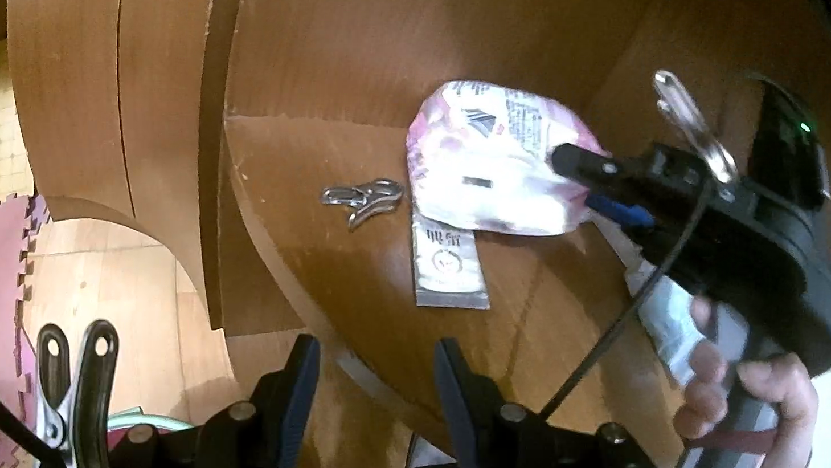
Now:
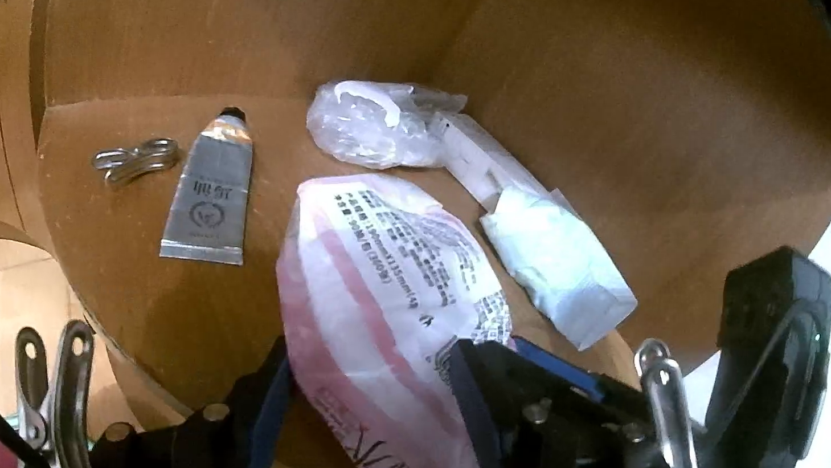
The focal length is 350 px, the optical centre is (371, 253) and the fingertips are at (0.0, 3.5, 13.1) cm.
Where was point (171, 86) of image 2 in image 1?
[361, 114]
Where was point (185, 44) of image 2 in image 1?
[382, 75]
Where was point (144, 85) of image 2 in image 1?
[335, 109]
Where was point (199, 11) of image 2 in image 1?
[399, 43]
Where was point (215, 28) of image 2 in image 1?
[412, 64]
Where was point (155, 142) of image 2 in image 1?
[378, 182]
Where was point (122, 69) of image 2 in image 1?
[314, 89]
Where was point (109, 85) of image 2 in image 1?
[298, 103]
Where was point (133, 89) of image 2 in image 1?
[323, 111]
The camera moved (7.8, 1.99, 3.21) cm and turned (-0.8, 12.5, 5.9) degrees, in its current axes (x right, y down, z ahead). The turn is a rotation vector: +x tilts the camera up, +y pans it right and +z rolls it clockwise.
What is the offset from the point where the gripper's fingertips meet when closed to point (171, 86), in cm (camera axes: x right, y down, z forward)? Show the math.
Same point in image 1: (361, 114)
Lens distortion: too large to triangulate
Depth by eye ≈ 20.9 cm
Right of the camera ≈ -15.1 cm
Down from the camera ≈ -12.6 cm
Offset = (right, down, depth) − fingertips = (-15.1, -12.6, 20.9) − (0.0, 3.5, 13.1) = (-15.1, -16.1, 7.8) cm
If I closed now, would that point be between the fingertips? no
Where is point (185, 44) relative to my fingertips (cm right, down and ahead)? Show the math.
Same point in image 1: (382, 75)
Lens distortion: too large to triangulate
Depth by eye ≈ 19.1 cm
Right of the camera ≈ -13.3 cm
Down from the camera ≈ -15.0 cm
Offset = (right, down, depth) − fingertips = (-13.3, -15.0, 19.1) − (0.0, 3.5, 13.1) = (-13.3, -18.5, 6.0) cm
If I closed now, would that point be between the fingertips? no
